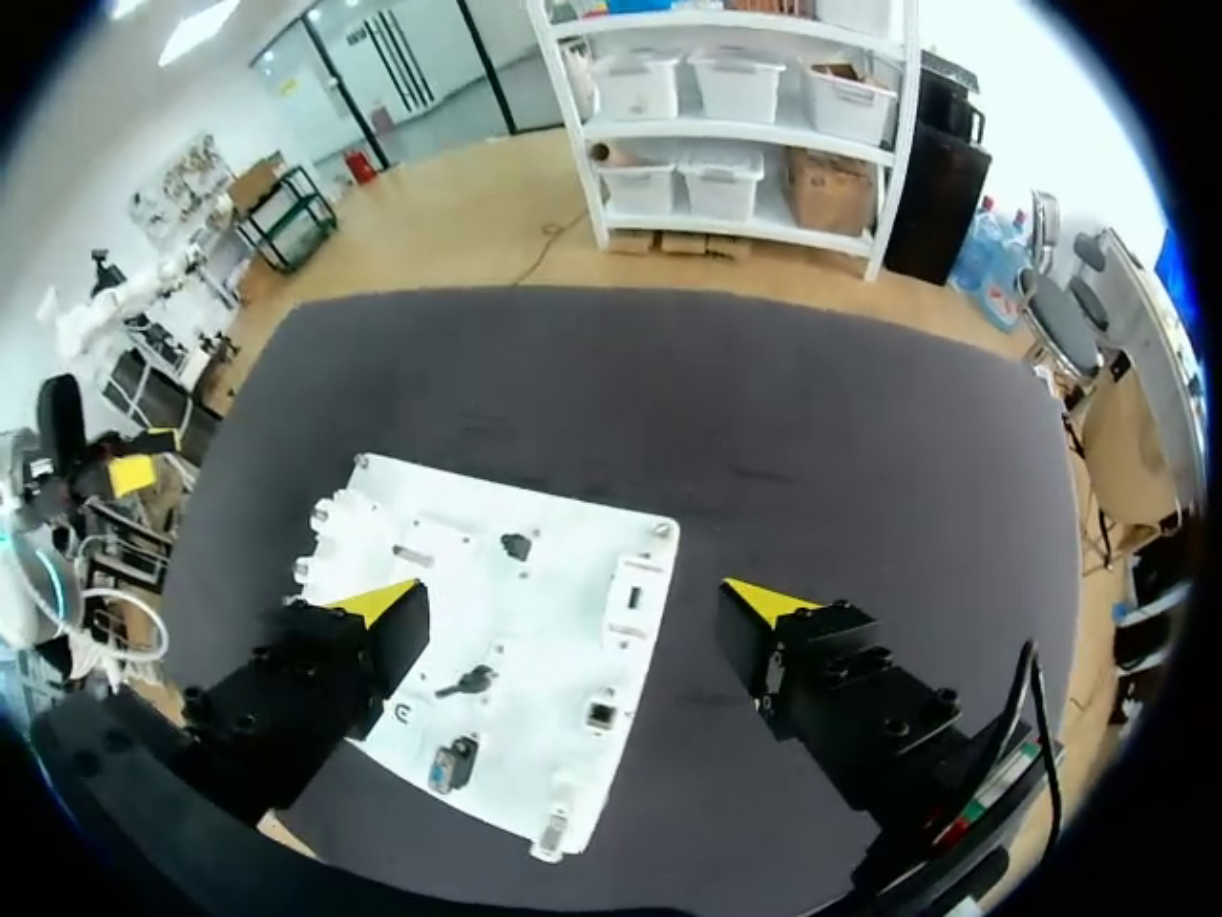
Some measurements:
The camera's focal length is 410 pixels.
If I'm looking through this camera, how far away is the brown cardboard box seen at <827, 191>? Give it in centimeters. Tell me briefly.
Measured from the camera, the brown cardboard box seen at <827, 191> is 94.8 centimetres away.
